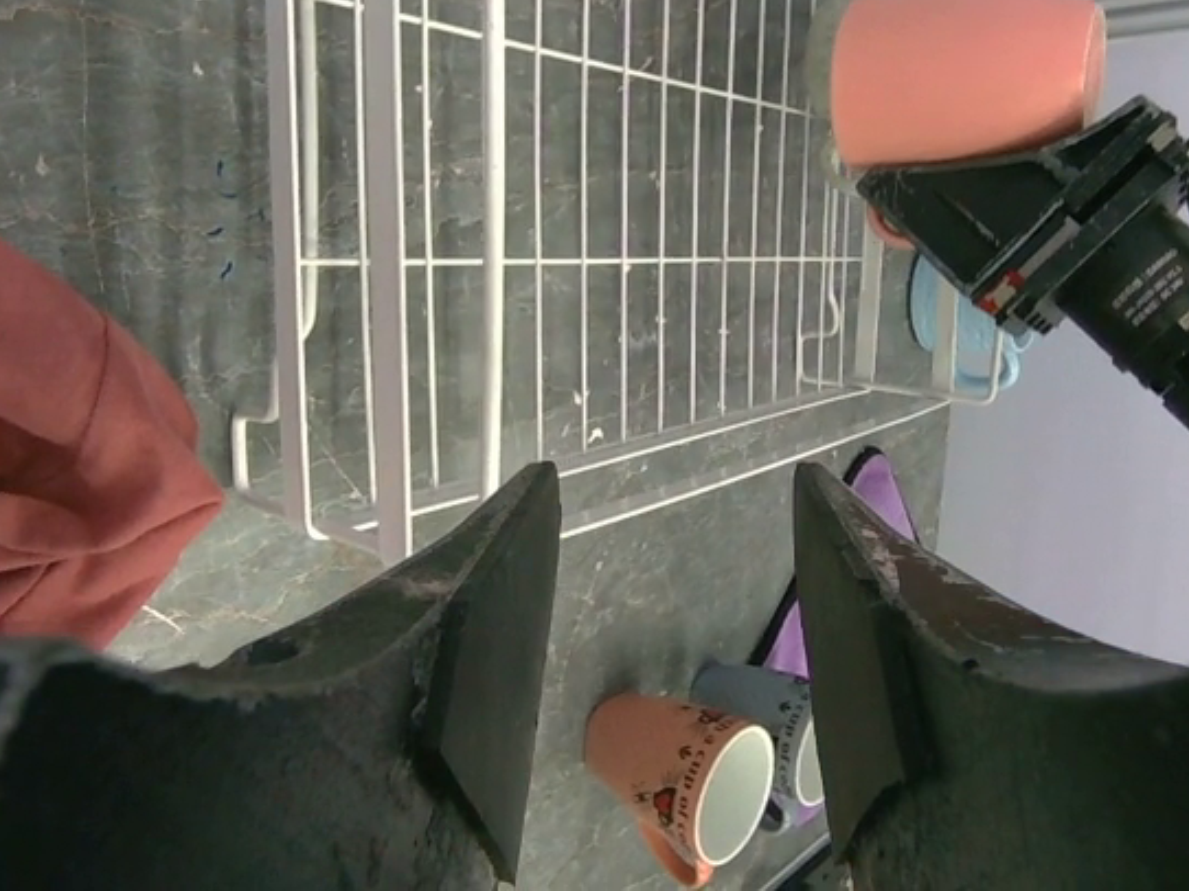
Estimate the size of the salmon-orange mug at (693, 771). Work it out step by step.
Actual size ≈ 9.1 cm
Endpoints: (638, 696), (745, 840)
Size in the image = √((745 - 638)² + (840 - 696)²) = 179 px
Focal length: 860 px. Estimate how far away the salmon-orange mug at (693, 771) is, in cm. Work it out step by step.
Distance from the camera = focal length · actual size / size in the image = 860 · 9.1 / 179 = 43.7 cm
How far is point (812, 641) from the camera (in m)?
0.12
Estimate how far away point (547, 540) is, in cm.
12.8
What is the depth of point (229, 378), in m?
0.30
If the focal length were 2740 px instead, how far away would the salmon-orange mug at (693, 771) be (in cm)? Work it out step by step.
Distance from the camera = focal length · actual size / size in the image = 2740 · 9.1 / 179 = 139.3 cm
